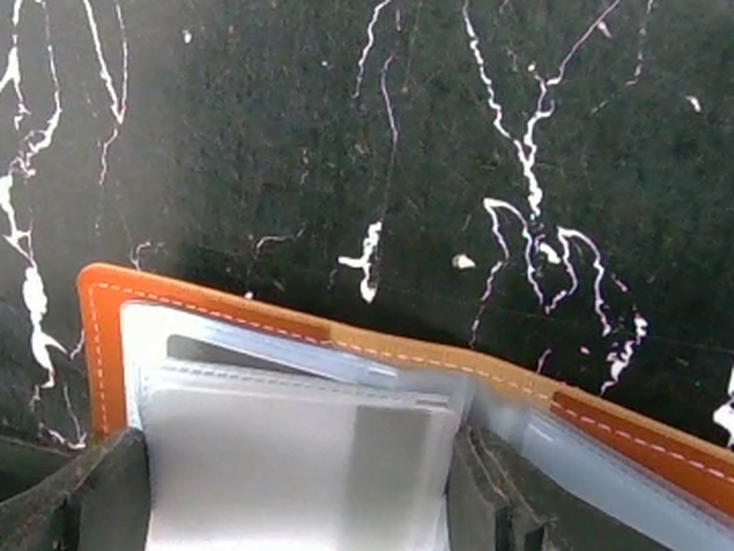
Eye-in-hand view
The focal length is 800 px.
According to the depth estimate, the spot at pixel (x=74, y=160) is 18.1 centimetres from the camera.
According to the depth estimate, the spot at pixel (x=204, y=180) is 16.4 centimetres from the camera.
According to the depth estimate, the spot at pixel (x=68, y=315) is 20.0 centimetres from the camera.
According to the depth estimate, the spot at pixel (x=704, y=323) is 12.4 centimetres from the camera.
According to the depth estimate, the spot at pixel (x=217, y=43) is 15.2 centimetres from the camera.
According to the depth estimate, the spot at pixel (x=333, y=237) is 15.3 centimetres from the camera.
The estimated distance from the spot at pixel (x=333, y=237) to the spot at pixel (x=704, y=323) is 6.7 centimetres.
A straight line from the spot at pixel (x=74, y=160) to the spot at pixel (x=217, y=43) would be 5.1 centimetres long.
